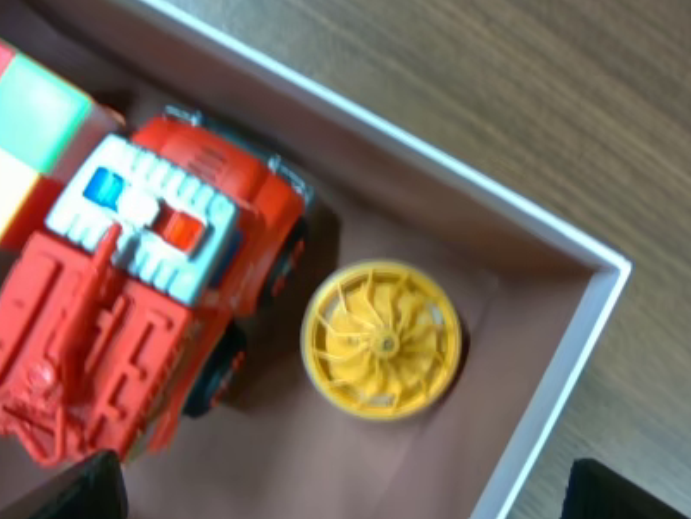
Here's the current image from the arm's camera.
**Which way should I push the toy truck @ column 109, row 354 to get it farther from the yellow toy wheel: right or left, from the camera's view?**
left

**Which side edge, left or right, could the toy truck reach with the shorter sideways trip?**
left

